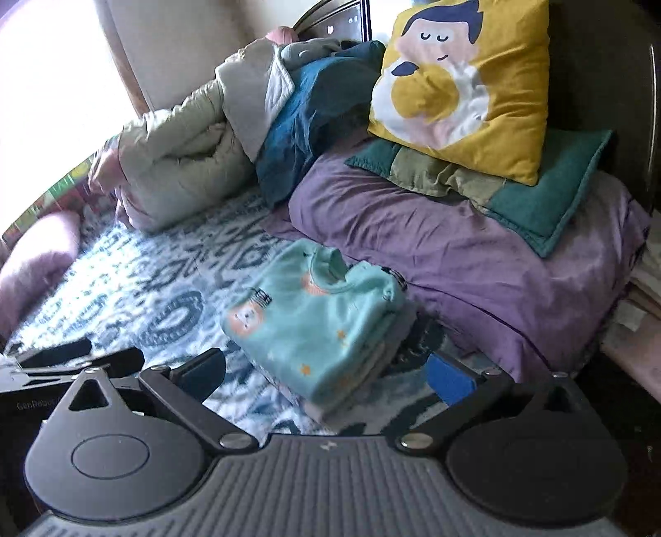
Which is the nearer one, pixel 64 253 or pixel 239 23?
pixel 64 253

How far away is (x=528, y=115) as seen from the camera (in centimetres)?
32.5

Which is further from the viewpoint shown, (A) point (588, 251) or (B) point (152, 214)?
(B) point (152, 214)

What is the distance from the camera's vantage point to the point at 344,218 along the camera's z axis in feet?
1.748

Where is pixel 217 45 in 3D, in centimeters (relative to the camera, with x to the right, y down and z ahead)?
(-66.5, -133.4, 138.8)

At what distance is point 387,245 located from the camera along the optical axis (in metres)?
0.472

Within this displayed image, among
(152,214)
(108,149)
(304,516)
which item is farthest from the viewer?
(152,214)

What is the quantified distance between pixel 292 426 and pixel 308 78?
0.694 m

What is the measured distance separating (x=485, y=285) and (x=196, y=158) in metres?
0.844

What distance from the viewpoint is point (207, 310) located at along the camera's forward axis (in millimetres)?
535

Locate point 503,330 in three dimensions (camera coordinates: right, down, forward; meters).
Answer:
(0.190, 0.066, 0.295)

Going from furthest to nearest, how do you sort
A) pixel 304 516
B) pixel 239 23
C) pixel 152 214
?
pixel 239 23 → pixel 152 214 → pixel 304 516

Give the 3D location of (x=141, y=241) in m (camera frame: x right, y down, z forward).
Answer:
(-0.675, -0.101, 0.953)

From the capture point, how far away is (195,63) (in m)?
1.378

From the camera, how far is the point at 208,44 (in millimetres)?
1355

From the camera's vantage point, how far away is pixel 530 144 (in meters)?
0.328

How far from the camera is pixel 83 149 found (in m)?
1.291

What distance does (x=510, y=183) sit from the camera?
1.203 feet

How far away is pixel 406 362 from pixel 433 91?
410 millimetres

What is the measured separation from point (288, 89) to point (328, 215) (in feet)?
1.252

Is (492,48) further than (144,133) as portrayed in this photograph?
No

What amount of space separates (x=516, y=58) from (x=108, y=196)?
199.3 cm

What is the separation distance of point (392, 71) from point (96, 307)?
3.117 feet
